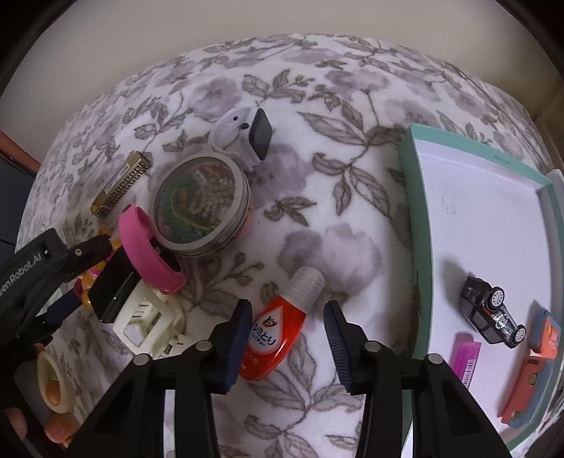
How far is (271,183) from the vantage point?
15.2 centimetres

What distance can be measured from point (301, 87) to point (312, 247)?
0.165 meters

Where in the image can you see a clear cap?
(306,287)

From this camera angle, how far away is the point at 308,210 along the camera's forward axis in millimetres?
143

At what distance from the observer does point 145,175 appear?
17.3 centimetres

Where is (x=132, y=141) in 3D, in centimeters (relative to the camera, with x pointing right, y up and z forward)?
(-18.8, 13.1, 19.3)

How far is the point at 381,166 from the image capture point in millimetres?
145

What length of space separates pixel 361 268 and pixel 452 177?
11.5cm

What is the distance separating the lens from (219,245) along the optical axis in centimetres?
12.2

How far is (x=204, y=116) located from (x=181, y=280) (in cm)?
16.4

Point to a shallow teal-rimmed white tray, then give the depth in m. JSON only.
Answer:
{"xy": [460, 235], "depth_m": 0.123}

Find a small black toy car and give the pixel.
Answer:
(491,310)

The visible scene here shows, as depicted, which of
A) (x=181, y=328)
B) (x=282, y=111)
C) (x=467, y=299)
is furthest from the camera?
(x=282, y=111)

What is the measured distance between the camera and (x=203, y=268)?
0.143m

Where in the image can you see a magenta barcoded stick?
(467, 355)

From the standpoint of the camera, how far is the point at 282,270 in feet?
0.449

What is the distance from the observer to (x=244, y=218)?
12.6 centimetres

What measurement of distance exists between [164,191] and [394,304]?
0.169m

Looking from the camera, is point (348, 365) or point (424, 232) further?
point (424, 232)

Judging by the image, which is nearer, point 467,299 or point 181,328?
point 467,299

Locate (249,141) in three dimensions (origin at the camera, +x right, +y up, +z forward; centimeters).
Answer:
(-2.4, 7.1, 13.2)
